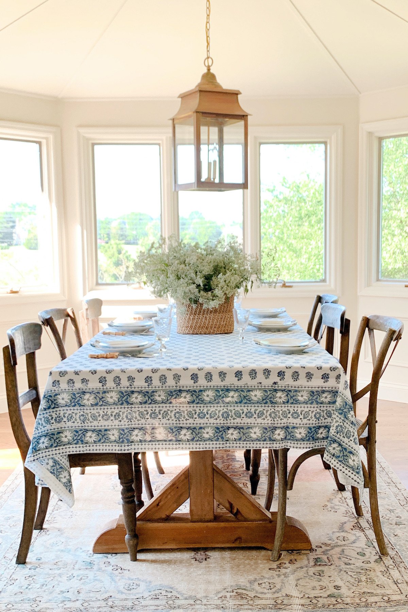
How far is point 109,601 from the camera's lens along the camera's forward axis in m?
2.04

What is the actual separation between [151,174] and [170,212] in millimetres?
378

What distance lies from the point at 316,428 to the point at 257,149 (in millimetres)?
3272

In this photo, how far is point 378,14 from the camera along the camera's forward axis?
3.77m

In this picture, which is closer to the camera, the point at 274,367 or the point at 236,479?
the point at 274,367

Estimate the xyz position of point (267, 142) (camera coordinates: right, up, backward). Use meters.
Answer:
(0.54, 1.38, -4.91)

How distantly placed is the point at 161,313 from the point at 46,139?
253 centimetres

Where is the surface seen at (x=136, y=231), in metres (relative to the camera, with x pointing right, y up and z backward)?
(-0.58, 0.64, -4.99)

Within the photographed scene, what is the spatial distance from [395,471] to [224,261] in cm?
155

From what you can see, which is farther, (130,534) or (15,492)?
(15,492)

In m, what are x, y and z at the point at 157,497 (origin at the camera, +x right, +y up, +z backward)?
(-0.18, -0.77, -2.34)

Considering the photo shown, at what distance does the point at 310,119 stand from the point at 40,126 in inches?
86.2

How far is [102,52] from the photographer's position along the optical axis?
427 centimetres

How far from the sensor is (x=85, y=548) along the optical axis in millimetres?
2404

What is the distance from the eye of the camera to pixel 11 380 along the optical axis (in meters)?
2.17

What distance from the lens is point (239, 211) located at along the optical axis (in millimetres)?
4969

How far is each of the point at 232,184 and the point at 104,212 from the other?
242 cm

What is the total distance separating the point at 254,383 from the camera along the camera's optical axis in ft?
6.77

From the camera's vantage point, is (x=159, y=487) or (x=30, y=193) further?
(x=30, y=193)

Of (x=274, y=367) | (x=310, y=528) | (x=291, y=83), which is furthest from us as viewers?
(x=291, y=83)

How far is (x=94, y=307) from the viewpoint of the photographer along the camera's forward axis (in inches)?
137

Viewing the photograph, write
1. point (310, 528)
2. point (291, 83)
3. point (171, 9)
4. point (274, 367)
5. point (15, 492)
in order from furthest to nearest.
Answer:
point (291, 83) > point (171, 9) > point (15, 492) > point (310, 528) > point (274, 367)

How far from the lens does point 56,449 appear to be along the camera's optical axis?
2072 millimetres
